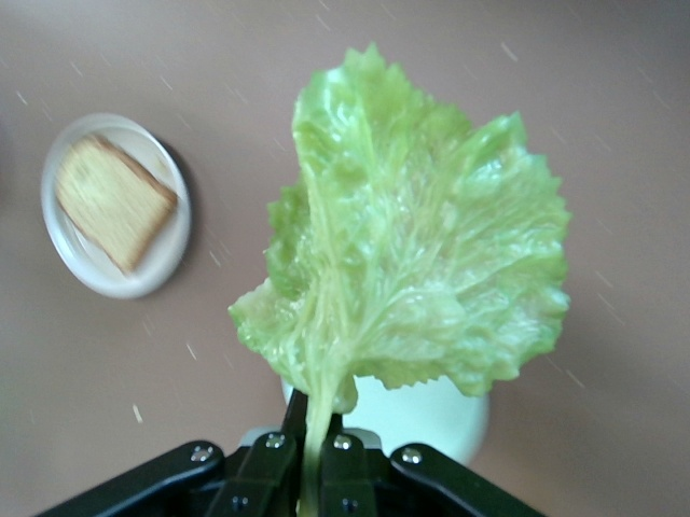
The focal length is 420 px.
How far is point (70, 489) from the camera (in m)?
0.577
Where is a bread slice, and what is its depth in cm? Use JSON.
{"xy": [119, 205], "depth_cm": 47.5}
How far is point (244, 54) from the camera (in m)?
0.437
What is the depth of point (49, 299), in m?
0.550
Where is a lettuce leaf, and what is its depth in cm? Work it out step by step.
Position in the image: (415, 261)
Endpoints: (231, 315), (544, 157)
Size in the image = sqrt((544 - 231)^2 + (315 - 157)^2) = 351 px
Real size ≈ 11.4 cm
Depth = focal length * real size / size in the image = 420 * 11.4 / 351 = 13.6 cm
